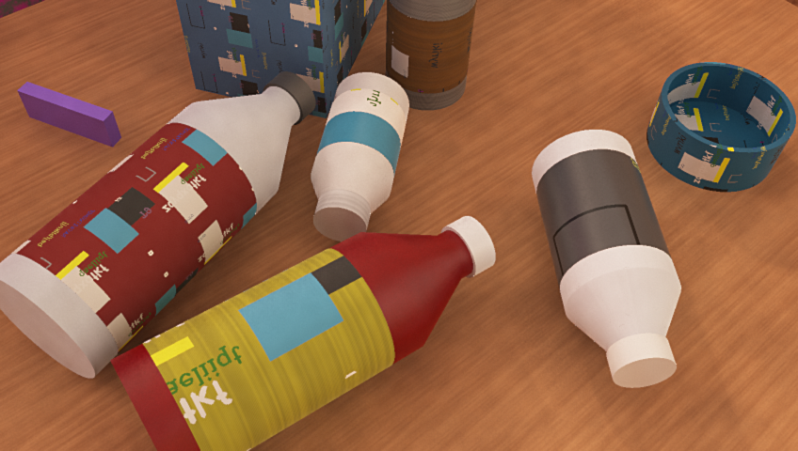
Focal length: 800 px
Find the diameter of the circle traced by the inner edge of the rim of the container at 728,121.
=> 3 inches
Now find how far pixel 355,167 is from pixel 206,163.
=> 3 inches
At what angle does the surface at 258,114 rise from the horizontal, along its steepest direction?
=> 37°
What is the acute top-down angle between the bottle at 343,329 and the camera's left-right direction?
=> 35°
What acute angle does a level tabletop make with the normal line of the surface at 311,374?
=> 33°
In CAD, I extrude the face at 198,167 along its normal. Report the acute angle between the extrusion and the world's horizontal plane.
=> 63°
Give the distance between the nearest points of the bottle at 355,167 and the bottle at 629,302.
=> 3 inches
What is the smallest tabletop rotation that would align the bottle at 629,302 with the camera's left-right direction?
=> 86°
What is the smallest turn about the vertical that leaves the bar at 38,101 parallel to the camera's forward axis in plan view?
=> 69°
